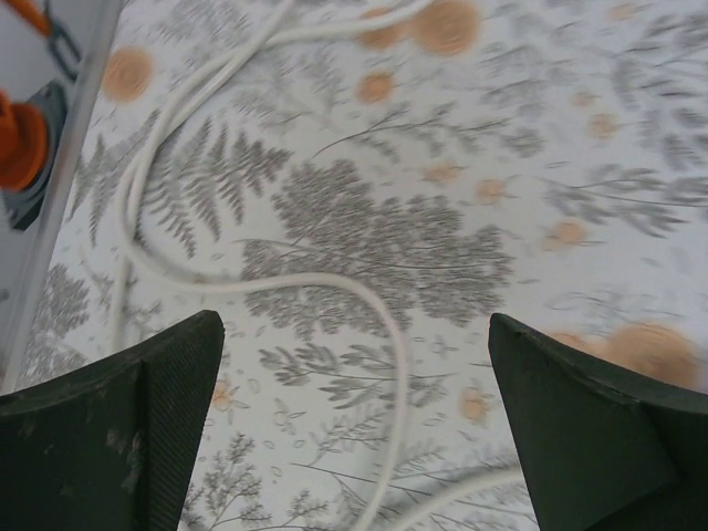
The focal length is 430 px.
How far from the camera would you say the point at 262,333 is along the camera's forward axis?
25.8 cm

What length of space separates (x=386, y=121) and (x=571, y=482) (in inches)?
8.55

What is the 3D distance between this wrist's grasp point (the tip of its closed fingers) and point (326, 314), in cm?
10.4

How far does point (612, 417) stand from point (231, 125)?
0.266 metres

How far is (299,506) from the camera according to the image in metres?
0.241

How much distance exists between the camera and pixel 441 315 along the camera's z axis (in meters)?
0.240

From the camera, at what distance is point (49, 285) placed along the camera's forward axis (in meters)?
0.292

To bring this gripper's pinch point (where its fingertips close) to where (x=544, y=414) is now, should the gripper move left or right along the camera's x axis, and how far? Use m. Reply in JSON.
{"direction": "right", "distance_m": 0.045}

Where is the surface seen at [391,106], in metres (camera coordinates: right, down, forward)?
(0.025, -0.096, 0.261)

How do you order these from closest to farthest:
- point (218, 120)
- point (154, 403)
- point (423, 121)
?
point (154, 403), point (423, 121), point (218, 120)

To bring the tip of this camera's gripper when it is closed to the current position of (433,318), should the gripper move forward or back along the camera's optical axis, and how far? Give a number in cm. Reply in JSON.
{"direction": "forward", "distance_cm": 9.1}

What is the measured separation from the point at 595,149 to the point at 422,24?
0.416 feet

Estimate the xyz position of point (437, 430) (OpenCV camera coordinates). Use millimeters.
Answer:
(47, 88, 232)

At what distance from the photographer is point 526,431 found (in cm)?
11.4

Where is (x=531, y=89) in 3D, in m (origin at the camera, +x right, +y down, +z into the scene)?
(0.104, -0.102, 0.246)

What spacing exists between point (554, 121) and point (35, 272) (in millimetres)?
356

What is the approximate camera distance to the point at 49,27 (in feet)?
1.103

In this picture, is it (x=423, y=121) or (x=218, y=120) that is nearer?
(x=423, y=121)

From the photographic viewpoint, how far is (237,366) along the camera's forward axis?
0.848 ft

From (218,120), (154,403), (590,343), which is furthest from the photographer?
(218,120)

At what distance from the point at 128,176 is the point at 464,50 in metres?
0.227

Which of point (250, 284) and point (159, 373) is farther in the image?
point (250, 284)

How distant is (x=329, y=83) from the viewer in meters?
0.271

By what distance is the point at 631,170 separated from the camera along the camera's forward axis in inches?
9.08

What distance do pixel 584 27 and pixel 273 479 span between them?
314 mm

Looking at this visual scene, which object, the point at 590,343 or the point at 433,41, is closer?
the point at 590,343

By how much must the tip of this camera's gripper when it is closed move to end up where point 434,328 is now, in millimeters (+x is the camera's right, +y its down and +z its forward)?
(45, 15, 90)
